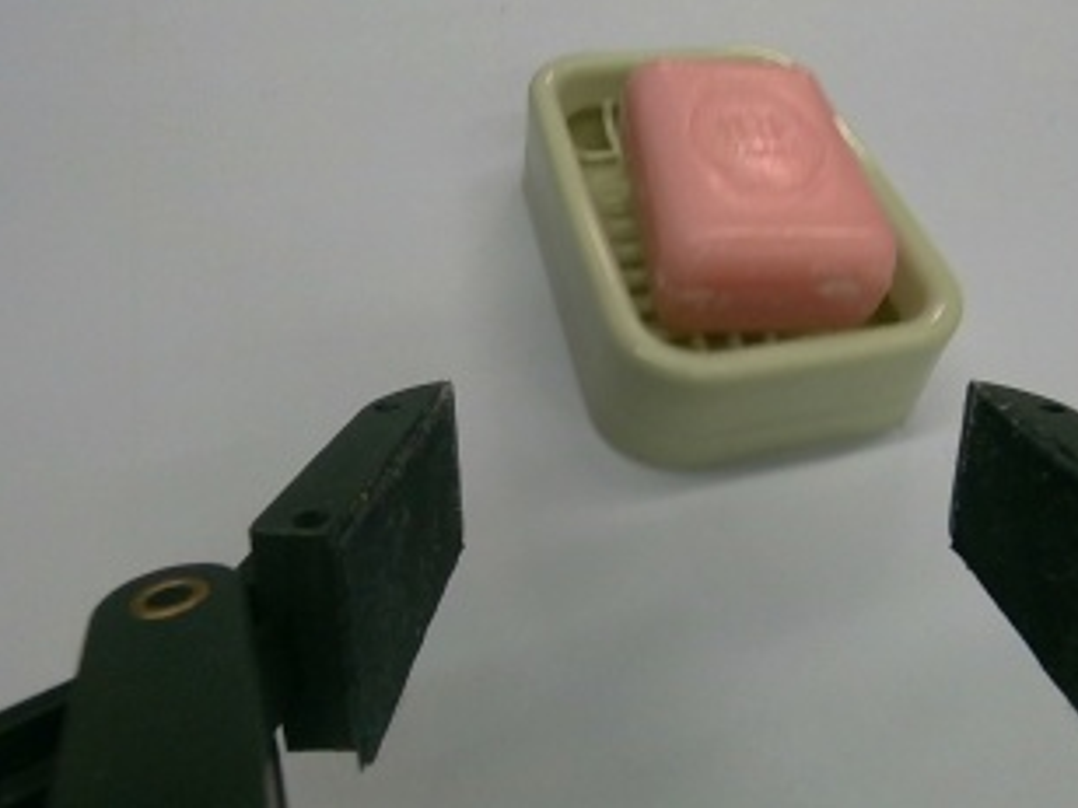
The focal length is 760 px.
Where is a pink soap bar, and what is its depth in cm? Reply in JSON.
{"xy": [757, 197], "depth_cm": 16.2}
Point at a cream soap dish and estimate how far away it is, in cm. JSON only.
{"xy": [743, 404], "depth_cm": 16.1}
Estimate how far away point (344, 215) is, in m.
0.217
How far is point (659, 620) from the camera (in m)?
0.155
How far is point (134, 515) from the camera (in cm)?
15.7
